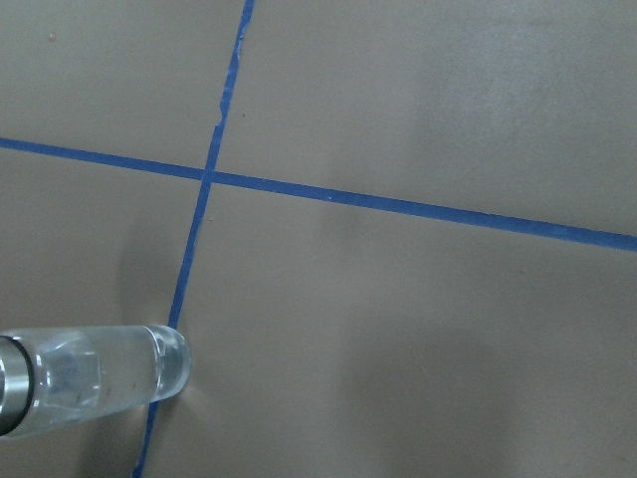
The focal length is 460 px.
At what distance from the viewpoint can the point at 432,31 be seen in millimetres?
365

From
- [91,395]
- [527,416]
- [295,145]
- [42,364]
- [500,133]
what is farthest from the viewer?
[295,145]

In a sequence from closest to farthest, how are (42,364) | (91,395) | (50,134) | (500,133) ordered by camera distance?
(42,364), (91,395), (500,133), (50,134)

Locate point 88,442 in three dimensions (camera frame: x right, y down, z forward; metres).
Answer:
(-0.202, 0.179, 0.399)

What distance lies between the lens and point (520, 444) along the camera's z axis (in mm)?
311

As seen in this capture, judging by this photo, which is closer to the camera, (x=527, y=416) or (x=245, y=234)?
(x=527, y=416)

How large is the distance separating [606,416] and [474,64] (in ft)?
0.870

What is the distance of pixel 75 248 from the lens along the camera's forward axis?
0.431m

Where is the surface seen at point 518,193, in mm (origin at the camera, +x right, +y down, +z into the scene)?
(143, -32, 332)

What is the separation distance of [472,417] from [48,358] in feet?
0.903

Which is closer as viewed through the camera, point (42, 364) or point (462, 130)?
point (42, 364)

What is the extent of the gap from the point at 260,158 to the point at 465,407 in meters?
0.250

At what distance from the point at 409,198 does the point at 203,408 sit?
0.776ft

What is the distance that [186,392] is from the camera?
1.251ft

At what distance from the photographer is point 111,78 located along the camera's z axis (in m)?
0.446

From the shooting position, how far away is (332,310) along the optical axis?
1.173ft

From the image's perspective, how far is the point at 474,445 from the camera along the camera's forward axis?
0.318 metres

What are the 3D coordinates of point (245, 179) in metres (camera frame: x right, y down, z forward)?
(-0.063, -0.049, 0.393)

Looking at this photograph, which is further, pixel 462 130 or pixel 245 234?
pixel 245 234

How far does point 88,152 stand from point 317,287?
0.864 ft

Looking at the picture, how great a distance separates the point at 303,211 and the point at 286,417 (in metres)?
0.162

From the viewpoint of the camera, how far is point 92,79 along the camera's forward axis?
453mm

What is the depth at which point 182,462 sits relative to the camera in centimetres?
37.4
